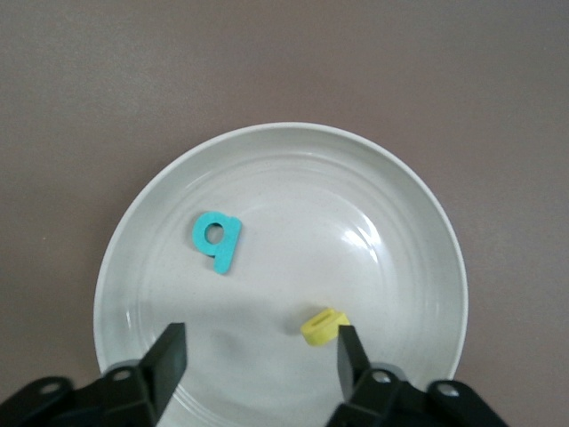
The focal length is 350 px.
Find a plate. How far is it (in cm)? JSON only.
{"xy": [347, 233], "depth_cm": 20.2}
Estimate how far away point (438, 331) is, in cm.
19.7
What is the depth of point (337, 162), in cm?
19.5
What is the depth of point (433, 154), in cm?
21.7
